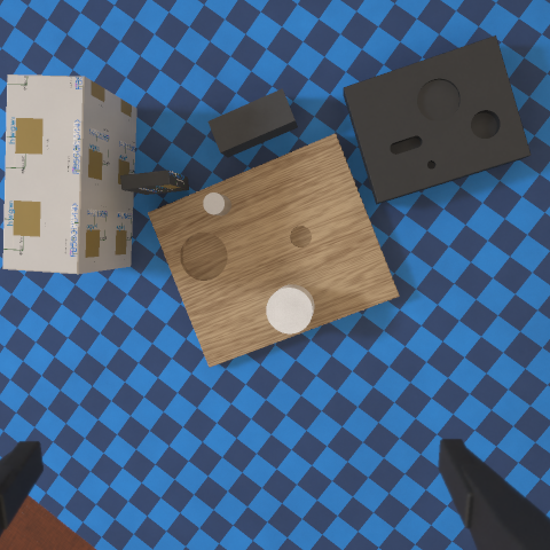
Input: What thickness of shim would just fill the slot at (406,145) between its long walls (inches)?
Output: 0.3
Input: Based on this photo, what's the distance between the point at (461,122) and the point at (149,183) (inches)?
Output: 8.8
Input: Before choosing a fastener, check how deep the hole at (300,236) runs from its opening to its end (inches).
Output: 0.2
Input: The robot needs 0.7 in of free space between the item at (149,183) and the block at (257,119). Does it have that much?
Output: Yes
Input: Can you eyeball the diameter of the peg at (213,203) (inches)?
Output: 0.6
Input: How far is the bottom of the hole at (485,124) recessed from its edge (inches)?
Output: 0.3
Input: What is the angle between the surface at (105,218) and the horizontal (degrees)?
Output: 90
